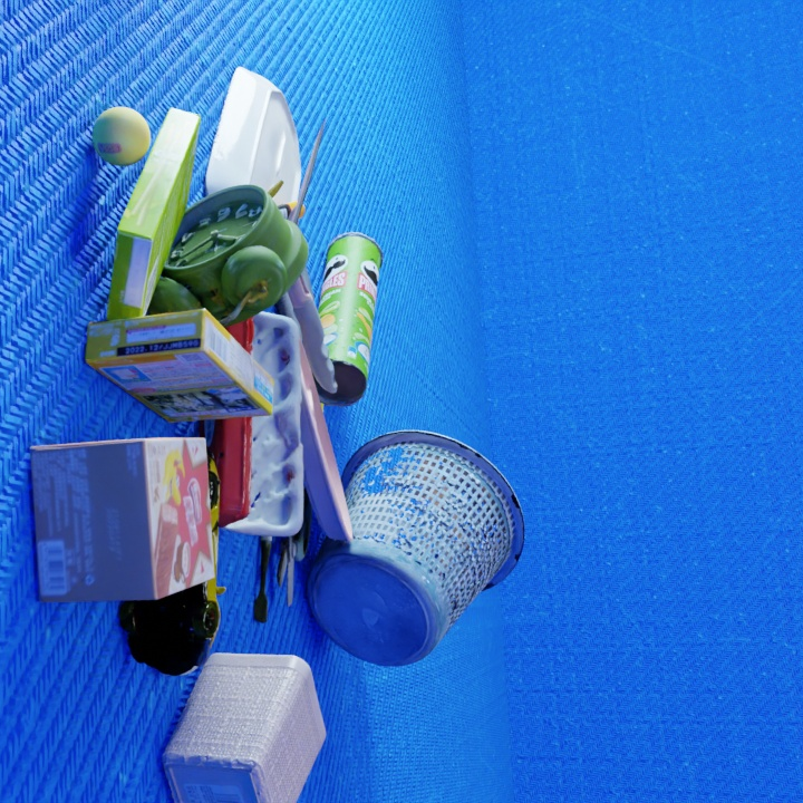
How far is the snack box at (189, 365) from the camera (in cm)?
72.4
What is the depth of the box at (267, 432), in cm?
85.0
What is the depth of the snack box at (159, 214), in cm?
73.0
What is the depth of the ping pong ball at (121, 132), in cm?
71.0
